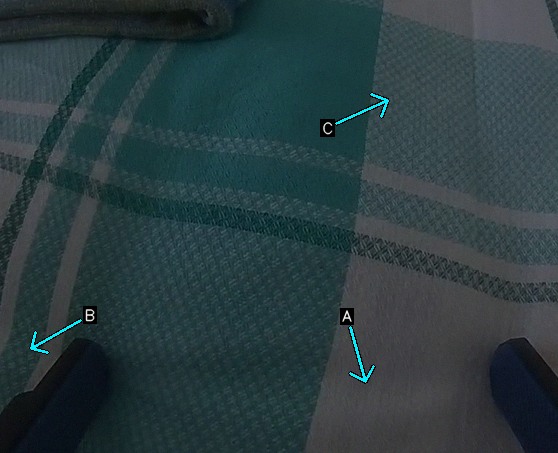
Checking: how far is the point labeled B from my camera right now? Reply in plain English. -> Along the camera's viewing axis, the point labeled B is 9.1 centimeters out.
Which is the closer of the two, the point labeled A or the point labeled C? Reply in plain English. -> In the comparison between the point labeled A and the point labeled C, the closer to the camera is the point labeled A.
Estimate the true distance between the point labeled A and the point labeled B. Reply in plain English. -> A string stretched from the point labeled A to the point labeled B would measure 7.6 centimeters.
